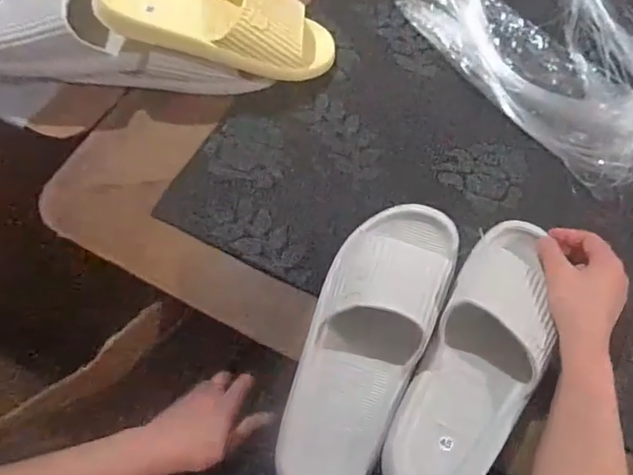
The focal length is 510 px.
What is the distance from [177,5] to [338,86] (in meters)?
0.19

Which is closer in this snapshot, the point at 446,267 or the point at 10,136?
the point at 446,267

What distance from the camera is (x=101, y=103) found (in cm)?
66.5

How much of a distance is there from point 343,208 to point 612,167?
314 mm

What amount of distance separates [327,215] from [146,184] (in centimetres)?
19.9

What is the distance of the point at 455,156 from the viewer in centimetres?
58.2

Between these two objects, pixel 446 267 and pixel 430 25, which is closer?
pixel 446 267

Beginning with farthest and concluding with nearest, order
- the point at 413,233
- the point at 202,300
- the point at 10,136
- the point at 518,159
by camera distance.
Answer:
the point at 10,136
the point at 202,300
the point at 518,159
the point at 413,233

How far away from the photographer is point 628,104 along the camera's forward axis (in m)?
0.58

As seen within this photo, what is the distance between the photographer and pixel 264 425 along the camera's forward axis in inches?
19.94

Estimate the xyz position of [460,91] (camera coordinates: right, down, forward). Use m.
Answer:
(0.176, -0.176, 0.616)

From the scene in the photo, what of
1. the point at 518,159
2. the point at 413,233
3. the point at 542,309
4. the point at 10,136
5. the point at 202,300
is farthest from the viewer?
the point at 10,136

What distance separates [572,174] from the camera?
22.25 inches

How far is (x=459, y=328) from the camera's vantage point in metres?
0.44

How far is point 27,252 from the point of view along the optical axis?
2.659ft

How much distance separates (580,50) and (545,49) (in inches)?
2.03

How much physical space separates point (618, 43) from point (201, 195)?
1.830 ft

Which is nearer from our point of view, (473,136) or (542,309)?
(542,309)

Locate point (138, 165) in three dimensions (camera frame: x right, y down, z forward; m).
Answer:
(-0.191, -0.077, 0.586)

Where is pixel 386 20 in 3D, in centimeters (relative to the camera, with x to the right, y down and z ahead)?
(9.4, -28.2, 67.7)

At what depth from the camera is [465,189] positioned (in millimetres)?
565

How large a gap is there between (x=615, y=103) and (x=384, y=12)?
1.027 feet

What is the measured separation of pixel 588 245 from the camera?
48.0cm
